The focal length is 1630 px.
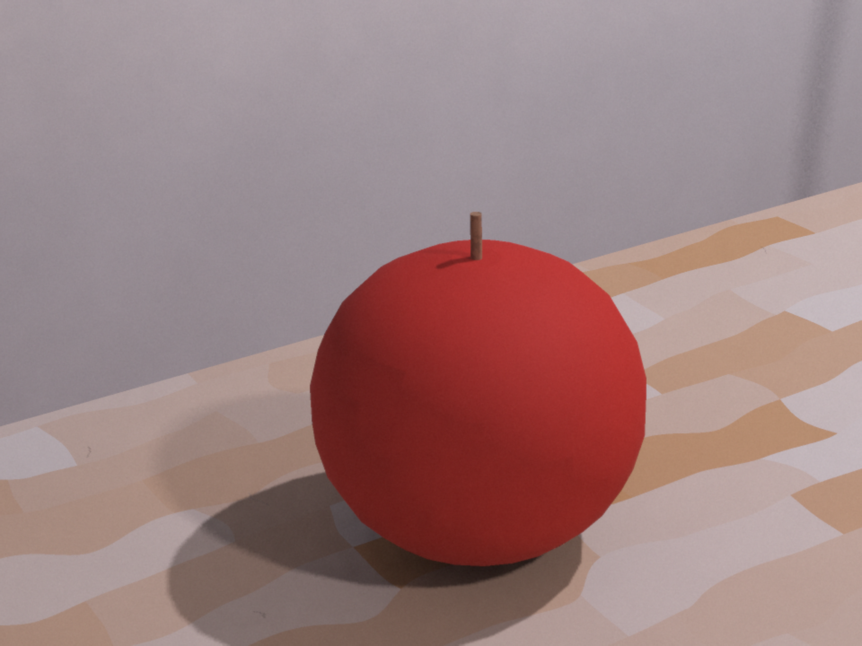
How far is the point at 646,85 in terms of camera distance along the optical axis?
725 mm

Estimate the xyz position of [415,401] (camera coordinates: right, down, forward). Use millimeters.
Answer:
(-3, 16, 329)

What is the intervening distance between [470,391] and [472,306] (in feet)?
0.06

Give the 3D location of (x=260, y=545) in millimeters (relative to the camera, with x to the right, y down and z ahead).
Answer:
(-39, 51, 375)

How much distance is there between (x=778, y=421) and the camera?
42.3 cm

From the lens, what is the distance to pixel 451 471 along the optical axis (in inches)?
12.96

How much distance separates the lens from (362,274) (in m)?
0.68

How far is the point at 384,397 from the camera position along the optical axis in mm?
332

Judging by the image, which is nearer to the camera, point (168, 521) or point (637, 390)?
point (637, 390)

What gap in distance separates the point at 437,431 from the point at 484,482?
0.047ft

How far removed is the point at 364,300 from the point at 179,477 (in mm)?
85

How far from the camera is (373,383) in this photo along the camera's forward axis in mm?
335

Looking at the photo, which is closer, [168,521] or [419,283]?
[419,283]

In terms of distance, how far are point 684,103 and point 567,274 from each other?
41.0 centimetres

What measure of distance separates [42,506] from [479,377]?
0.417 feet

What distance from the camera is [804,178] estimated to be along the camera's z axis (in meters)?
0.80

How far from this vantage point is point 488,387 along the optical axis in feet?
1.07

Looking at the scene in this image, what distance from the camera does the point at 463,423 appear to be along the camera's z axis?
0.33 meters

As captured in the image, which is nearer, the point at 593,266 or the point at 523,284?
the point at 523,284

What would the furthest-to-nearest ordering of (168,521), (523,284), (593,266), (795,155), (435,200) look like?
1. (795,155)
2. (435,200)
3. (593,266)
4. (168,521)
5. (523,284)

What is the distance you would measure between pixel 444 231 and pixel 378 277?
1.116ft

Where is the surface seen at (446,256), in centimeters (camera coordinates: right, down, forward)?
(0.3, -1.4, 35.1)

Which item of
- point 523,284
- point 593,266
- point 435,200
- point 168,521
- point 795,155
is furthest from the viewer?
point 795,155
